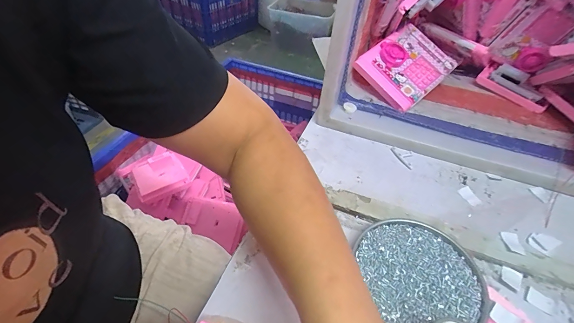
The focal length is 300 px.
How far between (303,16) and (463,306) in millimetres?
2210

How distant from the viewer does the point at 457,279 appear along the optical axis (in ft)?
1.030

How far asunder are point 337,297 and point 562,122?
0.593m

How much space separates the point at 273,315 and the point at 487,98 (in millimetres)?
586

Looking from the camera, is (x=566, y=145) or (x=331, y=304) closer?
(x=331, y=304)

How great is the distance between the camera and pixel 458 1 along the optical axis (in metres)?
0.556

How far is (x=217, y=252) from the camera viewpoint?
1.398ft

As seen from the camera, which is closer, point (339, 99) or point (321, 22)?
point (339, 99)

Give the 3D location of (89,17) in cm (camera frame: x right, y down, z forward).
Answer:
(-12.0, -8.7, 17.9)

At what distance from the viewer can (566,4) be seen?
1.599ft

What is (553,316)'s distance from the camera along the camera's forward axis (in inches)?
12.36

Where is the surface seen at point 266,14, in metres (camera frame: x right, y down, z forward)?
(-0.153, -1.107, 2.238)

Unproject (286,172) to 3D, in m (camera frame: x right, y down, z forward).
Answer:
(0.000, 0.010, 0.251)

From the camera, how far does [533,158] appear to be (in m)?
0.450

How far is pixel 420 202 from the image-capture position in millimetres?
404

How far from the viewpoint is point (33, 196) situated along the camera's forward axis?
0.602 ft

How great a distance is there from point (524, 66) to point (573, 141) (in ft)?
0.618

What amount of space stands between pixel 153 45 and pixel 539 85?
664 mm

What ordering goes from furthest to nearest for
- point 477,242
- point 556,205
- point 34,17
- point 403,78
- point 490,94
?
point 490,94 > point 403,78 > point 556,205 > point 477,242 > point 34,17

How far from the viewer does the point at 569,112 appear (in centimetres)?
52.1

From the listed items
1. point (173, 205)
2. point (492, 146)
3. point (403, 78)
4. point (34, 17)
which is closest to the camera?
point (34, 17)

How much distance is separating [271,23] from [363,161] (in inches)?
80.48
